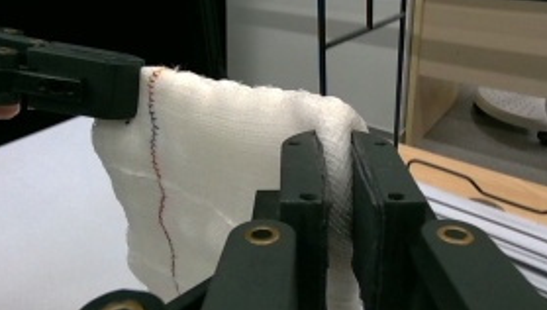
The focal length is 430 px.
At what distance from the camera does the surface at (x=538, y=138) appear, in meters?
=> Its depth is about 1.649 meters.
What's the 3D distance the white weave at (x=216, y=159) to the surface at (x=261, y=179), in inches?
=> Just about 0.8 inches.
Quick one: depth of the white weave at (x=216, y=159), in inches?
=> Maybe 5.8 inches.
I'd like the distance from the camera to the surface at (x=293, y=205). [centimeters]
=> Approximately 7.5 centimeters.
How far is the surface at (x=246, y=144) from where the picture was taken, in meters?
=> About 0.134 meters from the camera.
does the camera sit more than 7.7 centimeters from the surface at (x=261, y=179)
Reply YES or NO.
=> YES
